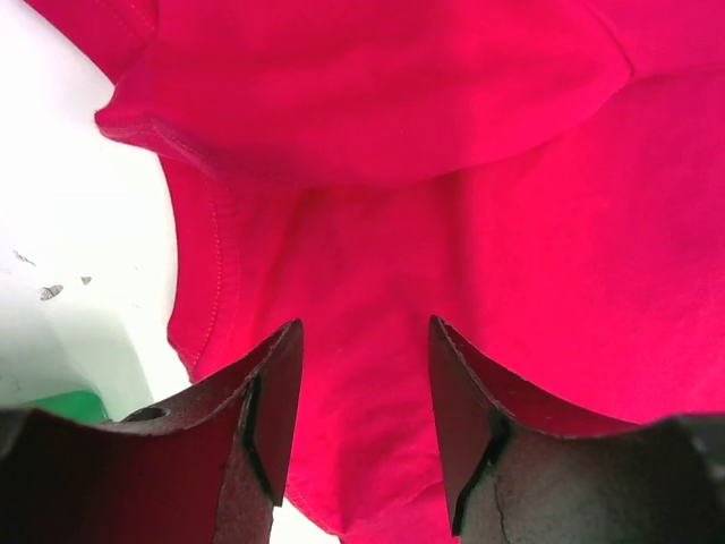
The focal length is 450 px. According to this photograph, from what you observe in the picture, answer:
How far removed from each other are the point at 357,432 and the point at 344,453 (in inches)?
0.54

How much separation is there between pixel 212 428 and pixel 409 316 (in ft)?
0.525

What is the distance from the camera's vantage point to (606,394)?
0.846 ft

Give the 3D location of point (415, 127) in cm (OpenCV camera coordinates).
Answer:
(1.7, -5.5, 16.7)

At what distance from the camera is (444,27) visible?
169 millimetres

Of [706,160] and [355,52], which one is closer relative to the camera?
[355,52]

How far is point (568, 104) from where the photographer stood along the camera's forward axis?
0.186 metres

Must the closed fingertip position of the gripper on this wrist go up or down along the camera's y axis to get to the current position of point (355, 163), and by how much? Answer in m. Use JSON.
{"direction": "up", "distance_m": 0.059}

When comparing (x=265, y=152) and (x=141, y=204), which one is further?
(x=141, y=204)

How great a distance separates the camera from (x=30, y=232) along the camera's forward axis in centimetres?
18.0

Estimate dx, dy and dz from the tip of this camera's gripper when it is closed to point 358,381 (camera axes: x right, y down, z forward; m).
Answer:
(-0.004, 0.036, 0.074)

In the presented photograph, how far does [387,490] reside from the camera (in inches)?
9.63

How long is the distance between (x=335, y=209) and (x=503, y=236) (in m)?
0.082

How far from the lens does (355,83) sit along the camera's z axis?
0.533ft

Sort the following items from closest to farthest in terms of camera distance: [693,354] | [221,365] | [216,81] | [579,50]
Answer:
[216,81], [579,50], [221,365], [693,354]

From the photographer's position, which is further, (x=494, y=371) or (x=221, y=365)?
(x=221, y=365)

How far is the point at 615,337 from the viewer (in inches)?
9.74

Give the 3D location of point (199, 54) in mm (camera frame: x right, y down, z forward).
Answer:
(-60, -78, 157)

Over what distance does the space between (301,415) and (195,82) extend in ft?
0.511

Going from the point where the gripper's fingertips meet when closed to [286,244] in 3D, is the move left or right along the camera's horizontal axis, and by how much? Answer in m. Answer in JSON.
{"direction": "left", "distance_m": 0.035}

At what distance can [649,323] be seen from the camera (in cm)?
24.9

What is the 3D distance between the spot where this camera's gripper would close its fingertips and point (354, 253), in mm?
61

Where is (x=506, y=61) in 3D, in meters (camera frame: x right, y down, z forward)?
(0.054, -0.084, 0.174)

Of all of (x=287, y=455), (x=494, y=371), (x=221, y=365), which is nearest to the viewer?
(x=494, y=371)

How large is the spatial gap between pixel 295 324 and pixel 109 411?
134 millimetres

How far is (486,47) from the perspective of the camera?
0.172 metres

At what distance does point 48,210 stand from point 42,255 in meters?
0.020
